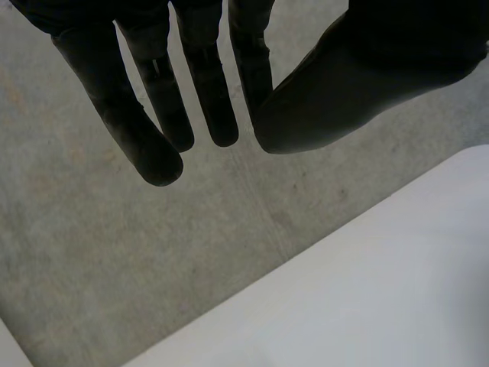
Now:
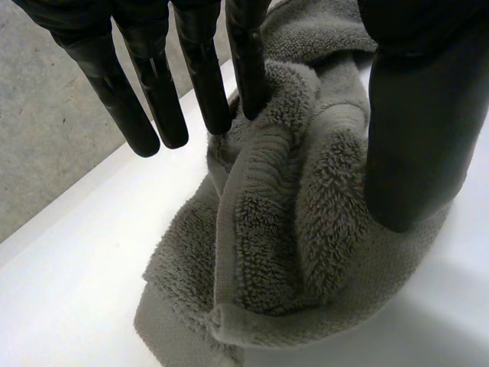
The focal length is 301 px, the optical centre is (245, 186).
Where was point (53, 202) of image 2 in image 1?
[168, 340]
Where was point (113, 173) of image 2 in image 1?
[227, 334]
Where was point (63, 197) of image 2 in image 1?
[177, 339]
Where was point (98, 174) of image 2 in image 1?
[212, 327]
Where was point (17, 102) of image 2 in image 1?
[166, 254]
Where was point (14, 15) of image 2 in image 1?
[184, 195]
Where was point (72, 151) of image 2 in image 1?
[193, 296]
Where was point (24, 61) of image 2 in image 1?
[180, 225]
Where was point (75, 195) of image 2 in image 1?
[190, 343]
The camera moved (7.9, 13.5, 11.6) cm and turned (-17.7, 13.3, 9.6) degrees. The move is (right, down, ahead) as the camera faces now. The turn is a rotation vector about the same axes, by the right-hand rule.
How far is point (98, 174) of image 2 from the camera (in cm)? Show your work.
In image 1: (212, 327)
Lens distortion: small
Corrected for the turn = (212, 327) rotated by (17.7, -13.3, -9.6) degrees = (160, 238)
Parallax in y = 238 − 174 = 64 px
Pixels from centre = 238 − 186 = 52 px
Depth = (focal length × move down − pixels from centre × move ahead) ÷ parallax = (301 × 13.5 − 52 × 11.6) ÷ 64 = (4063.5 − 603.2) ÷ 64 = 3460.3 ÷ 64 = 54.1 cm
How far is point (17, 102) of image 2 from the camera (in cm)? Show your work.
In image 1: (166, 254)
Lens distortion: small
Corrected for the turn = (166, 254) rotated by (17.7, -13.3, -9.6) degrees = (94, 181)
Parallax in y = 181 − 102 = 79 px
Pixels from centre = 181 − 186 = -5 px
Depth = (focal length × move down − pixels from centre × move ahead) ÷ parallax = (301 × 13.5 − (-5) × 11.6) ÷ 79 = (4063.5 − (-58)) ÷ 79 = 4121.5 ÷ 79 = 52.2 cm
